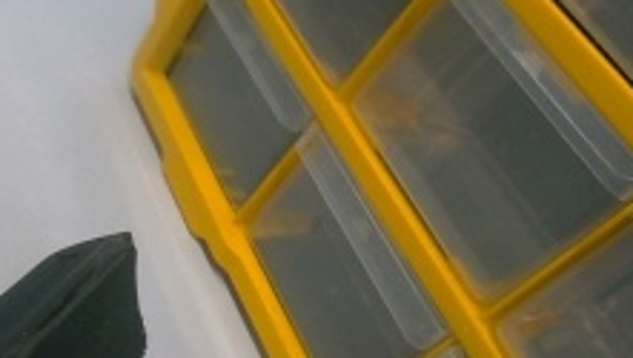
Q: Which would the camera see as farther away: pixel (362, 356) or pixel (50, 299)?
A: Pixel (362, 356).
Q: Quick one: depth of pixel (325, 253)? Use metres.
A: 0.300 m.
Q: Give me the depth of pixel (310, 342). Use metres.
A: 0.305 m.
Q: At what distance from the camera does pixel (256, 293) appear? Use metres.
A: 0.320 m.
